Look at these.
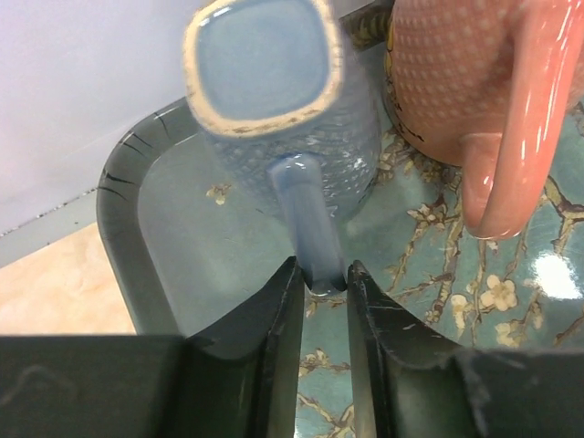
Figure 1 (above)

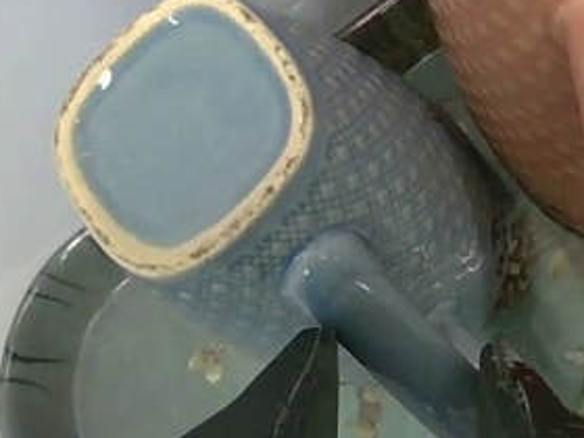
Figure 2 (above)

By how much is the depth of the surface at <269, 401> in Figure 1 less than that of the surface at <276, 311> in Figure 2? 0.078 meters
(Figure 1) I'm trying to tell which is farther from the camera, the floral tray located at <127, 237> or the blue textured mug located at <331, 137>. the floral tray
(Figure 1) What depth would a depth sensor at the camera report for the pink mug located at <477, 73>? 0.111 meters
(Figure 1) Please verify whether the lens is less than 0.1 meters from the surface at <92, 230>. no
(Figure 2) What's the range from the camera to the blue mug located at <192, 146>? 0.143 meters
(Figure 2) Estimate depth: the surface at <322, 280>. 0.138 meters
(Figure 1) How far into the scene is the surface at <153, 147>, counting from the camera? 0.200 meters
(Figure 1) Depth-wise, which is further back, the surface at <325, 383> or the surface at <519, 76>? the surface at <325, 383>
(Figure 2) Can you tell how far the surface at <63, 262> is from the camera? 0.243 meters
